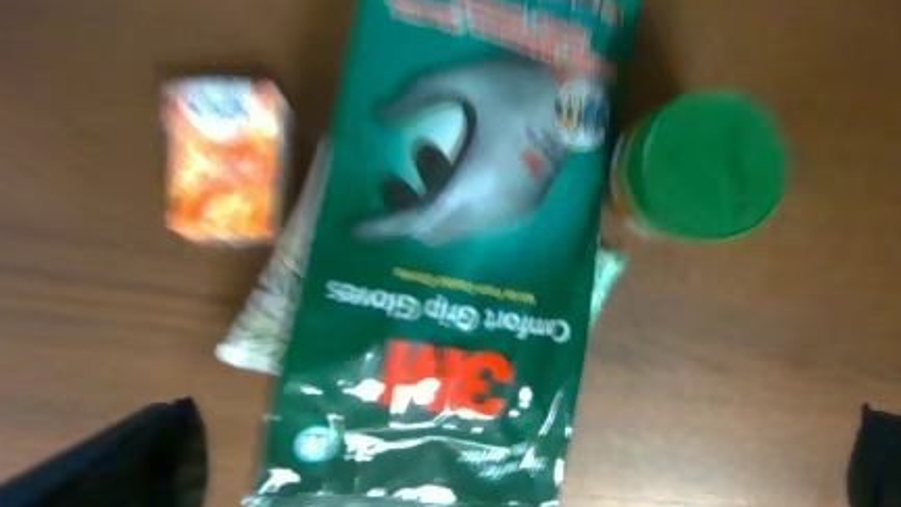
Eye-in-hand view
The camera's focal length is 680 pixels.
The vertical direction in the picture that takes the orange packet @ (222, 111) to the green packet @ (430, 372) is down.
The green packet @ (430, 372), as compared with the orange packet @ (222, 111), is found further to the right in the image.
